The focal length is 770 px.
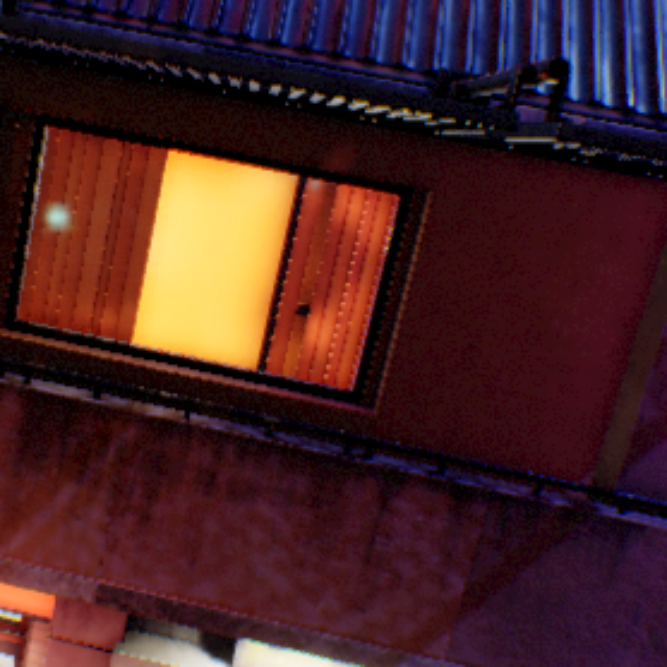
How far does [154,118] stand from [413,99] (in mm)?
2768

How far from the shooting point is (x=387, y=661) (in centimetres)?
476

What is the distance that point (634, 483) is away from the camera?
15.5 ft

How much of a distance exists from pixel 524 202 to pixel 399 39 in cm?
180

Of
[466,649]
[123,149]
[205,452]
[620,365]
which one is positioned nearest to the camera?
[205,452]

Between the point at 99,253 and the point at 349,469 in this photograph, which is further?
the point at 99,253

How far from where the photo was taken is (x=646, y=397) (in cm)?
461

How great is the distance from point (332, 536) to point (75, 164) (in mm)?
3184

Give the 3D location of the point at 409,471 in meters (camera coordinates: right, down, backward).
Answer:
(0.36, 0.73, -4.46)

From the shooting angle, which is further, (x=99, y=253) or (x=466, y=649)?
(x=99, y=253)

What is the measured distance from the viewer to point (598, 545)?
15.3ft

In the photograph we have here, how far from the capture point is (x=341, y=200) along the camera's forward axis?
5717 millimetres

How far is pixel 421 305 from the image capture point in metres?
5.62

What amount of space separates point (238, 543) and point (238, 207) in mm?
2622

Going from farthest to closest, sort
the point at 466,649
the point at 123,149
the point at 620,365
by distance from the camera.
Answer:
the point at 620,365 → the point at 123,149 → the point at 466,649

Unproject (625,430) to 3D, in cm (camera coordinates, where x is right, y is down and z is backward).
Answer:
(154, 50, -471)

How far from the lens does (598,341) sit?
229 inches

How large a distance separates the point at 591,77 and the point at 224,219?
2.80 meters

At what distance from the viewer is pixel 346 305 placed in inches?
233

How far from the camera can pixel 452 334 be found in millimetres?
5688

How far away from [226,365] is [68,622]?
218 cm

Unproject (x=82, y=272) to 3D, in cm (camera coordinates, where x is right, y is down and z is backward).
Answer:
(-194, -48, -565)
